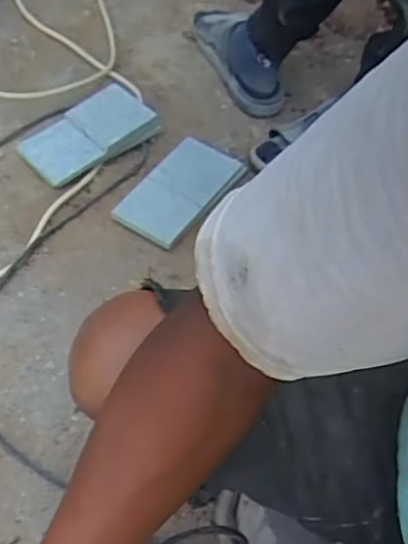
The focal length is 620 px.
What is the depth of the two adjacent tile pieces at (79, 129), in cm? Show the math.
Opposite edges: (36, 173), (145, 103)
Actual size ≈ 19.6 cm
Size in the image = √((145 − 36)² + (173 − 103)²) = 130 px
Distance = focal length × actual size / size in the image = 620 × 19.6 / 130 = 93.5 cm
